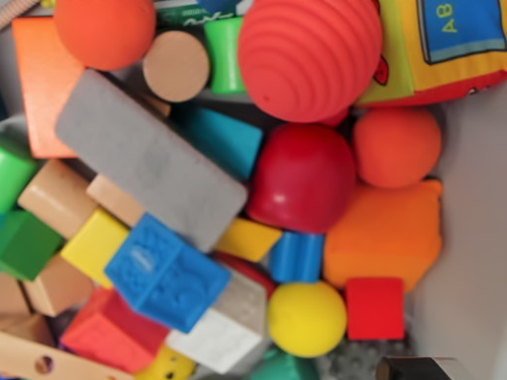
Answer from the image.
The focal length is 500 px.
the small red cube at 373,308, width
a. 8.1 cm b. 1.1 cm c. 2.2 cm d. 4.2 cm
d
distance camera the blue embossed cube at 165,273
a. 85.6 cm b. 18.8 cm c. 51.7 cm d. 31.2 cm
d
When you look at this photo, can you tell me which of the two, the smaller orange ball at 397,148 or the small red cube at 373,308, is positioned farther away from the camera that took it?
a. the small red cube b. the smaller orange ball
a
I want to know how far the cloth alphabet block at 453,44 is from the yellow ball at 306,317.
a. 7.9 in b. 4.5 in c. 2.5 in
a
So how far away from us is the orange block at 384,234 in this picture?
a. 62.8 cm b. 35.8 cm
b
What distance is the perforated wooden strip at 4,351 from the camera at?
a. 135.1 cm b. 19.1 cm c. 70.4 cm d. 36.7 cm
d
